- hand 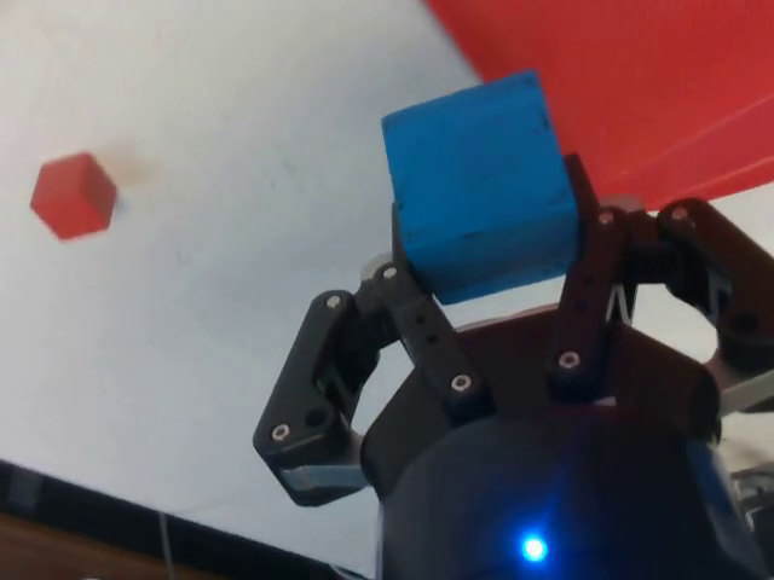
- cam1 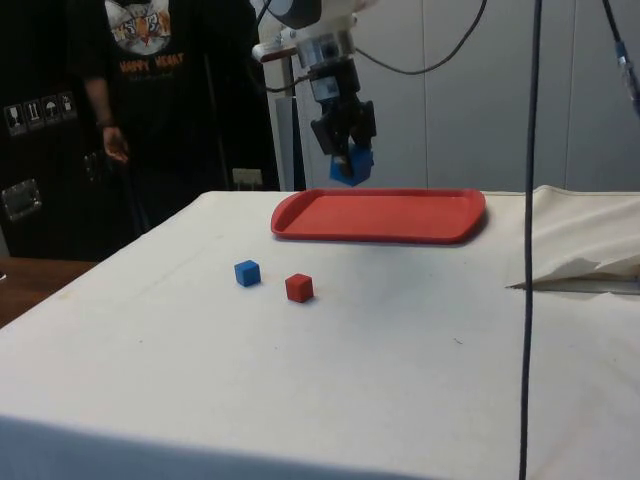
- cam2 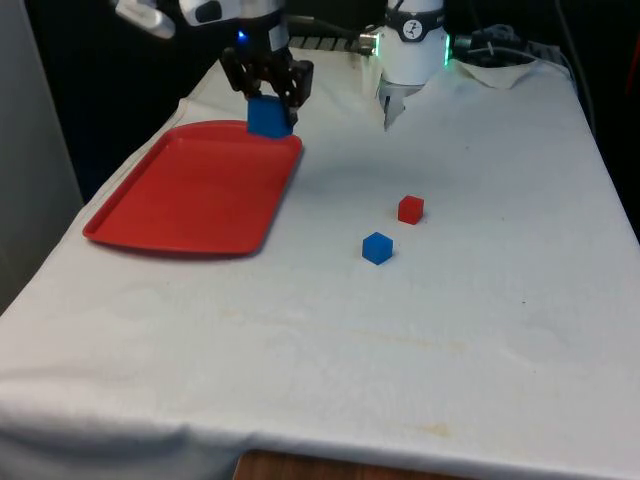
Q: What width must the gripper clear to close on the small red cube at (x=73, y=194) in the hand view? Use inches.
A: 1.7 inches
